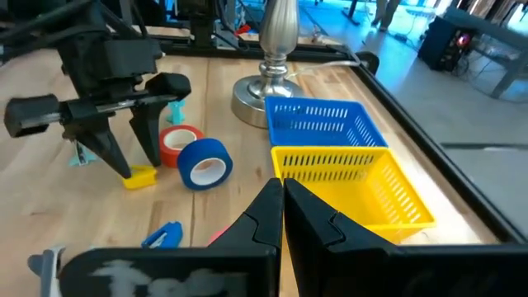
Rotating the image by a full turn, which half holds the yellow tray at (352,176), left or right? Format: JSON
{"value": "right"}
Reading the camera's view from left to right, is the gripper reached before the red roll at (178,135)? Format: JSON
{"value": "no"}
